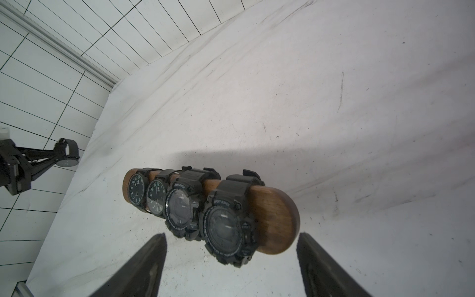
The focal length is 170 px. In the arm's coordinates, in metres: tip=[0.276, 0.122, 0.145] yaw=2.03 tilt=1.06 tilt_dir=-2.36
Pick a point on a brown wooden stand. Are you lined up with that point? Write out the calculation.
Brown wooden stand: at (274, 209)
Where the gripper would land if lowered straight down: (261, 245)
Offset right in the picture ≈ 0.014 m
Offset up in the picture ≈ 0.024 m
Picture right, in the arm's axes = (cos(yaw), sin(yaw)) = (cos(2.03), sin(2.03)) = (-0.443, 0.896)
Picture up, in the arm's axes = (-sin(yaw), cos(yaw)) = (-0.896, -0.443)
Move = offset right × picture right + offset up × picture up = 0.014 × (-0.443, 0.896) + 0.024 × (-0.896, -0.443) = (-0.028, 0.002) m
Goal = tip + move = (0.276, 0.122) + (-0.028, 0.002) = (0.248, 0.124) m
Distance to move = √((-0.028)² + 0.002²) = 0.028 m
Lined up (within 0.02 m)? 0.028 ≥ 0.02, so no
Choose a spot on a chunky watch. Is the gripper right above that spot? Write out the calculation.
Chunky watch: at (139, 180)
Where the gripper would land if lowered straight down: (261, 245)
Offset right in the picture ≈ -0.168 m
Offset up in the picture ≈ 0.074 m
Picture right, in the arm's axes = (cos(yaw), sin(yaw)) = (cos(2.03), sin(2.03)) = (-0.443, 0.896)
Picture up, in the arm's axes = (-sin(yaw), cos(yaw)) = (-0.896, -0.443)
Move = offset right × picture right + offset up × picture up = -0.168 × (-0.443, 0.896) + 0.074 × (-0.896, -0.443) = (0.008, -0.183) m
Goal = tip + move = (0.276, 0.122) + (0.008, -0.183) = (0.284, -0.061) m
Distance to move = √(0.008² + (-0.183)²) = 0.183 m
Lined up (within 0.02 m)? 0.183 ≥ 0.02, so no
